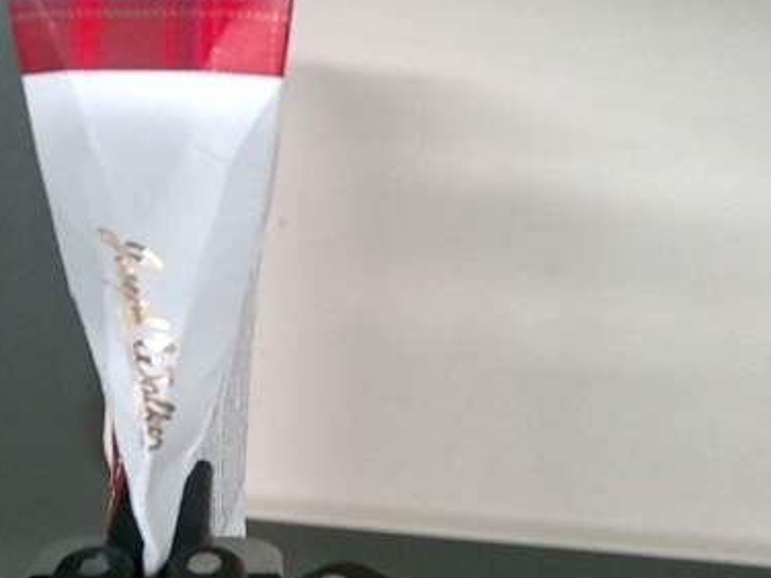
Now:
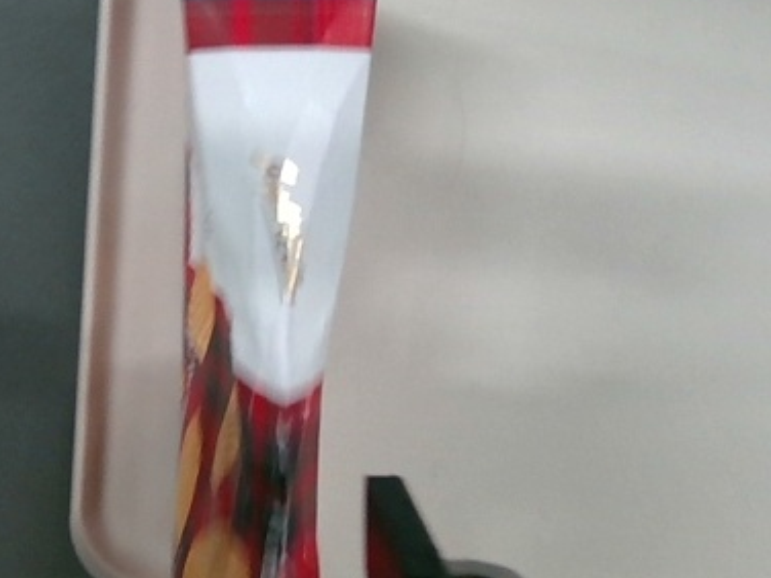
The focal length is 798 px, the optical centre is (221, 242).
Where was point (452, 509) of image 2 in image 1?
[418, 435]
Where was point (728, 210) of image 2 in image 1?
[642, 182]
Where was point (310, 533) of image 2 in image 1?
moved
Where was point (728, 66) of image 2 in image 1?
[638, 64]
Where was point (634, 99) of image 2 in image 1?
[561, 91]
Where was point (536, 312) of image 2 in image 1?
[485, 267]
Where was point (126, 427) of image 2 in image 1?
hidden
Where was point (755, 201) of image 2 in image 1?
[663, 175]
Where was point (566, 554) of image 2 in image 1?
[515, 474]
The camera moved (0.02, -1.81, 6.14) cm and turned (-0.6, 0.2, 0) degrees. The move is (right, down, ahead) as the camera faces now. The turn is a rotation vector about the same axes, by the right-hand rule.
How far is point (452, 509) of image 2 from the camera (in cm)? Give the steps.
Same point in image 1: (418, 435)
Lens distortion: small
Without the rotation = (418, 435) rotated by (0.6, -0.2, 0) degrees = (415, 426)
Shift in y = 426 − 509 = -83 px
Pixels from centre = 426 − 242 = 184 px
Depth = (focal length × move down − pixels from centre × move ahead) / shift = (798 × (-1.81) − 184 × 6.14) / (-83) = (-1444.38 − 1129.76) / (-83) = -2574.14 / (-83) = 31.0 cm
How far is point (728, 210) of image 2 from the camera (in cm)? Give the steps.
Same point in image 1: (642, 182)
Lens distortion: small
Without the rotation = (642, 182) rotated by (0.6, -0.2, 0) degrees = (639, 174)
Shift in x = 639 − 728 = -89 px
Pixels from centre = 639 − 221 = 418 px
Depth = (focal length × move right − pixels from centre × move ahead) / shift = (798 × 0.02 − 418 × 6.14) / (-89) = (15.96 − 2566.52) / (-89) = -2550.56 / (-89) = 28.7 cm
